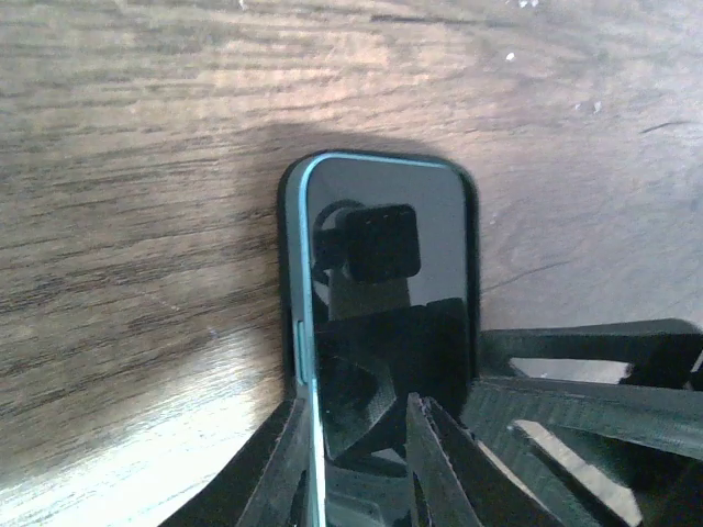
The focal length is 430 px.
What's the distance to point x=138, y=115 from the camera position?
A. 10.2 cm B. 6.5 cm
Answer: A. 10.2 cm
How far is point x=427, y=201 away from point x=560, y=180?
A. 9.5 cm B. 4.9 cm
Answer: A. 9.5 cm
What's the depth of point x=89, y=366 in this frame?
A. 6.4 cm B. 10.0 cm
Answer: B. 10.0 cm
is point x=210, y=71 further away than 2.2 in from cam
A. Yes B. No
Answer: A. Yes
